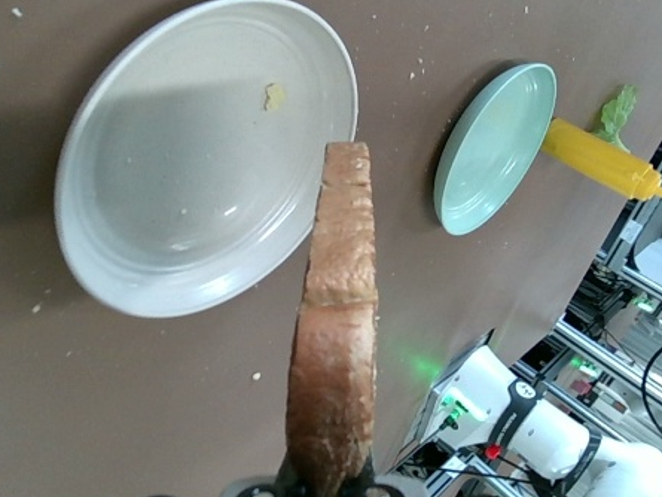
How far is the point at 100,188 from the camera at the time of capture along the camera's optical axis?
30.0cm

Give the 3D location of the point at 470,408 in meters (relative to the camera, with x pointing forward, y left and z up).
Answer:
(1.017, -0.249, -0.284)

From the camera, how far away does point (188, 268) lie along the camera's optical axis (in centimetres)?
37.6

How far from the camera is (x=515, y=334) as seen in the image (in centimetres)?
129.9

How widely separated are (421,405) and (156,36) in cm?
89.6

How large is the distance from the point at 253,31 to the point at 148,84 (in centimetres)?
6.5

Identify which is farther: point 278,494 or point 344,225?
point 344,225

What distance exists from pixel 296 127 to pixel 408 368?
0.561 meters

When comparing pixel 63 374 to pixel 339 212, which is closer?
pixel 339 212

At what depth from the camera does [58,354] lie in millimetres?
353

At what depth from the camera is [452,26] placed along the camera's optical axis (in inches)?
17.99

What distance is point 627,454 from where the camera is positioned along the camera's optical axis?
94.7 cm

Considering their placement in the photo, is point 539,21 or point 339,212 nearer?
point 339,212

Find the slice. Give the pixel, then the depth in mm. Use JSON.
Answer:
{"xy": [335, 334], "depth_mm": 122}

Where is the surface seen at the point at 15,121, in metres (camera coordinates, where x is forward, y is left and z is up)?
(0.261, 0.139, 0.056)

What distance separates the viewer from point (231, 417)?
547mm

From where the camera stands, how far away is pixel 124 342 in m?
0.389

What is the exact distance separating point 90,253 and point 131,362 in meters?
0.122

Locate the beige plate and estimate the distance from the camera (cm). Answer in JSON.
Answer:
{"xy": [186, 167], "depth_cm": 33.5}
